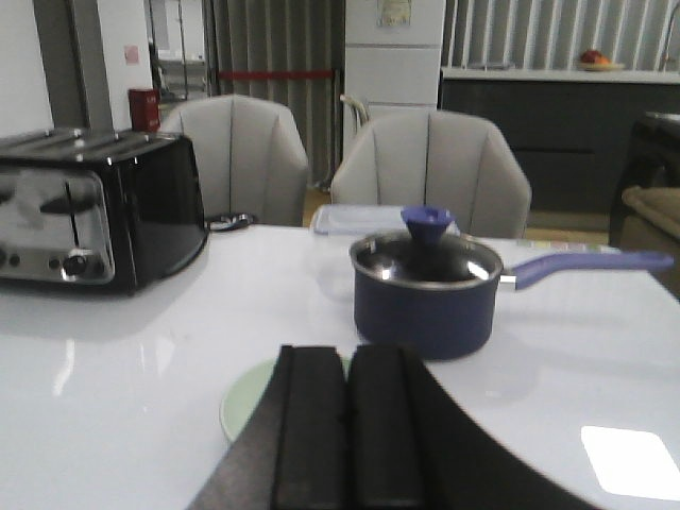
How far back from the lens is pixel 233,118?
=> 1595mm
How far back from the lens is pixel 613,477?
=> 417mm
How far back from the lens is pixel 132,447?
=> 431mm
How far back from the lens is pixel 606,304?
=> 709mm
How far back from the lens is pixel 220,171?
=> 1596mm
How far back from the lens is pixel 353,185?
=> 1321mm
